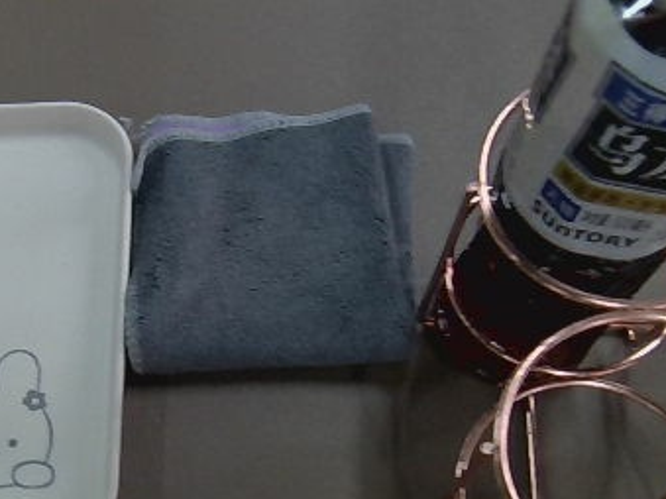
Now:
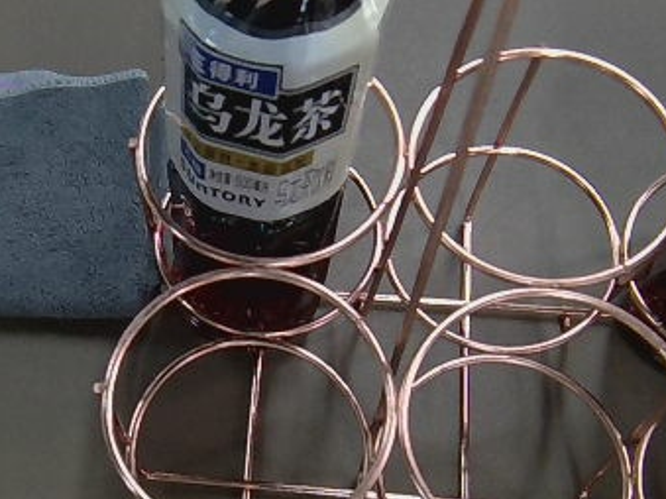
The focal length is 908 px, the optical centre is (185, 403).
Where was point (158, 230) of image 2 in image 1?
[446, 273]
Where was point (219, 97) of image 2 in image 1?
[640, 138]
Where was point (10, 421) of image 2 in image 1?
[275, 476]
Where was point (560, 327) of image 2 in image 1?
out of view
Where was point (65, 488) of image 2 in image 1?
out of view
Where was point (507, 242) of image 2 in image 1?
out of view
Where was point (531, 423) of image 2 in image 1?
out of view
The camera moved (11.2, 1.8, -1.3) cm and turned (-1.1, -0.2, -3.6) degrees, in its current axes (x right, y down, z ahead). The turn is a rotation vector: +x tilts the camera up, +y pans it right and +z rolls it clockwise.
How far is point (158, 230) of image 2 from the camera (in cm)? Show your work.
Match in image 1: (446, 273)
Lens distortion: small
With the camera's turn undone = (446, 273) rotated by (1.1, 0.2, 3.6) degrees = (458, 272)
Shift in x = 458 - 158 = 300 px
Pixels from centre = 458 - 185 = 273 px
Depth = (focal length * move right - pixels from centre * move ahead) / shift = (908 * 11.2 - 273 * (-1.3)) / 300 = (10169.6 - (-354.9)) / 300 = 10524.5 / 300 = 35.1 cm
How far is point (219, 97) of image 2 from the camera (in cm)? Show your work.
Match in image 1: (640, 138)
Lens distortion: small
With the camera's turn undone = (640, 138) rotated by (1.1, 0.2, 3.6) degrees = (663, 148)
Shift in x = 663 - 219 = 444 px
Pixels from centre = 663 - 185 = 478 px
Depth = (focal length * move right - pixels from centre * move ahead) / shift = (908 * 11.2 - 478 * (-1.3)) / 444 = (10169.6 - (-621.4)) / 444 = 10791 / 444 = 24.3 cm
